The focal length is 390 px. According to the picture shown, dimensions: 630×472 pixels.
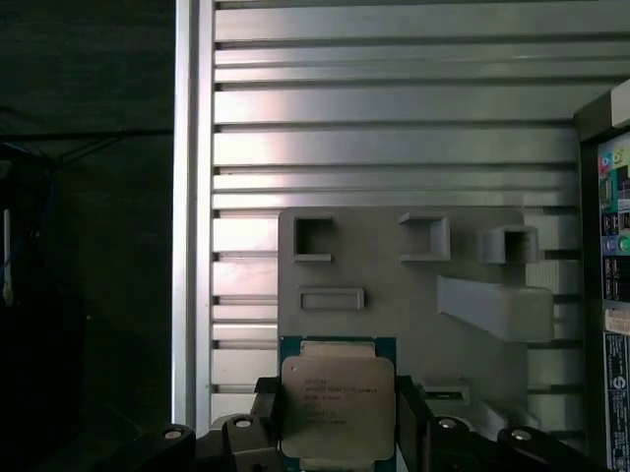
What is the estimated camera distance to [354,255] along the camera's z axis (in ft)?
1.140

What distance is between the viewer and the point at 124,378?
1.187 meters

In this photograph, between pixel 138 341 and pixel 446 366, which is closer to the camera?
pixel 446 366

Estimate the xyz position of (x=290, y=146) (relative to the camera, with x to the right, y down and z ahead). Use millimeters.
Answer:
(-20, -87, 361)

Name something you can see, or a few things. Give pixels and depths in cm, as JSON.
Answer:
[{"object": "cpu", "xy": [339, 401], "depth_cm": 14.5}, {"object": "fixture", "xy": [395, 285], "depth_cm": 34.5}]

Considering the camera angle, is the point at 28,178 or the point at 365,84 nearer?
the point at 365,84

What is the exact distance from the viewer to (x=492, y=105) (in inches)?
13.99

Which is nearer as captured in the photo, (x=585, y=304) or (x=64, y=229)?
(x=585, y=304)

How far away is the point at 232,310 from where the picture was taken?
35.7 centimetres

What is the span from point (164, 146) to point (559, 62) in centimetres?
112.3

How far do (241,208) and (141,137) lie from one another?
3.395ft

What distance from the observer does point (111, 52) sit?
4.143 ft

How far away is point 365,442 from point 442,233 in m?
0.202

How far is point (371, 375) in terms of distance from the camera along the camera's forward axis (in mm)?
146

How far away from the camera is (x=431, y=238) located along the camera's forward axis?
341 mm

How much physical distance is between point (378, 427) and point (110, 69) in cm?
145.1

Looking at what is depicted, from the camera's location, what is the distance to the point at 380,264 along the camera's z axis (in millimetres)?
346

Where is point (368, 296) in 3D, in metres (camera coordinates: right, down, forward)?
(0.049, 0.050, 0.345)
